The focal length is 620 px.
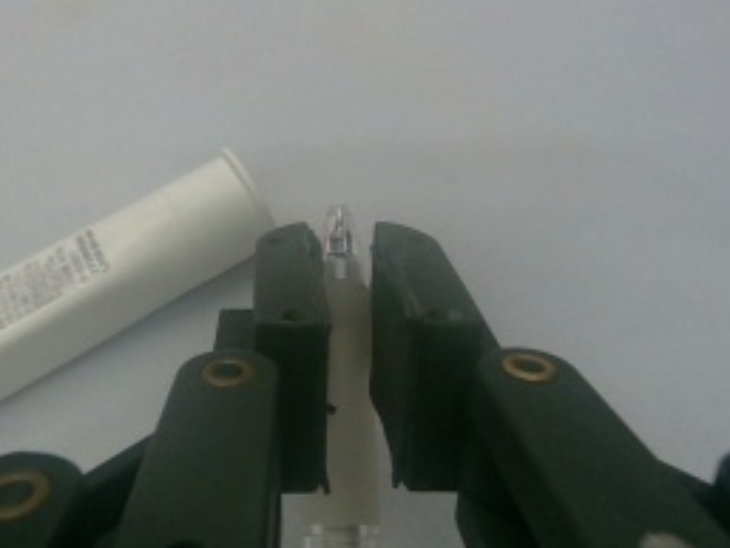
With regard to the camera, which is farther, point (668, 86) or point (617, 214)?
point (668, 86)

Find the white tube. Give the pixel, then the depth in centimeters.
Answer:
[75, 282], 12.6 centimeters

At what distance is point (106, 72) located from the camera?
0.622 feet

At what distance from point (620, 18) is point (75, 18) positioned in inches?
6.95

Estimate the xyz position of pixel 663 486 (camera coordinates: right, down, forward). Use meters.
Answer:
(0.026, 0.019, 0.056)

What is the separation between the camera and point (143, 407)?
0.13 meters

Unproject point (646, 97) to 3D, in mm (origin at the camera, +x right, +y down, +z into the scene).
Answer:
(76, -48, 178)

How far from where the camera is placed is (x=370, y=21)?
19.7 centimetres

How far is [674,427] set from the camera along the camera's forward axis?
132mm

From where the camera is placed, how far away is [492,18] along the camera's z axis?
19.6cm

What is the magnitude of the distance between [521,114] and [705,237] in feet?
0.18

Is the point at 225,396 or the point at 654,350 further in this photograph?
the point at 654,350

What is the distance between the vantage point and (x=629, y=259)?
152 millimetres

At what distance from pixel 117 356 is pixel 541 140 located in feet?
0.40

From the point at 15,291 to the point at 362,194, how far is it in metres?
0.09

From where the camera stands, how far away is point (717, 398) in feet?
0.44

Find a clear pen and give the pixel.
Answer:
(342, 367)

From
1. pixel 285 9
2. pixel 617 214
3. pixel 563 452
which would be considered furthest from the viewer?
pixel 285 9

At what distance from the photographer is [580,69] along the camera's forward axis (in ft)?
0.60
